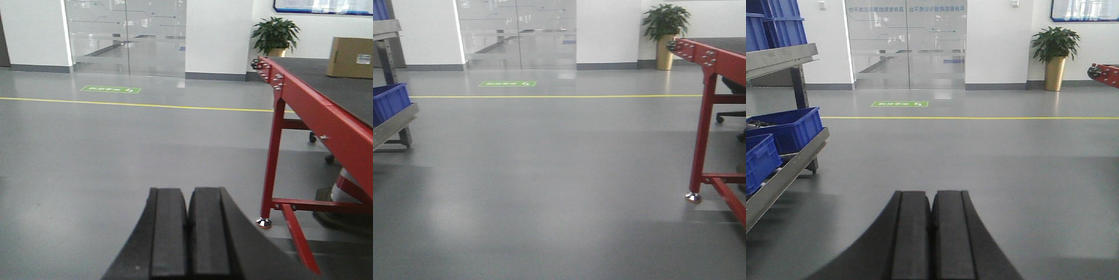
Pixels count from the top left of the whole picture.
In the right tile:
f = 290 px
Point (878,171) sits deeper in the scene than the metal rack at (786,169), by 0.7 metres.
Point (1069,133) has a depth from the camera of 2.7 metres.
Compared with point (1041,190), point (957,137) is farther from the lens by 0.8 metres.
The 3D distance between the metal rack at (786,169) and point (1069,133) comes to 2.4 metres.
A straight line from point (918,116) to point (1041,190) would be 1.7 metres long.
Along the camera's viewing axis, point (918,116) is 3.3 metres out.
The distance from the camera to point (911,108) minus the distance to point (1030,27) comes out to -0.6 metres.
